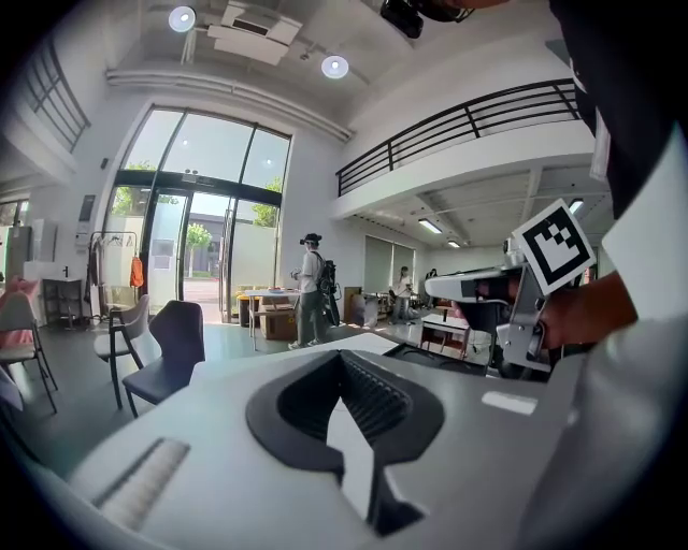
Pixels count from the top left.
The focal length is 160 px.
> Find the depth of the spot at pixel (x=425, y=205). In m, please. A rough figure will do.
2.77
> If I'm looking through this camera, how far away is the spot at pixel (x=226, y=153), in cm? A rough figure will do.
256
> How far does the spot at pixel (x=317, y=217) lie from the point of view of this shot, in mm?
3638
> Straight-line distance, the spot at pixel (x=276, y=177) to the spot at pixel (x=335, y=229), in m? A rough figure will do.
1.87
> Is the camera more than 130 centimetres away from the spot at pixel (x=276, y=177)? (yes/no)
yes
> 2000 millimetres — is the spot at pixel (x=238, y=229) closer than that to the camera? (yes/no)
no
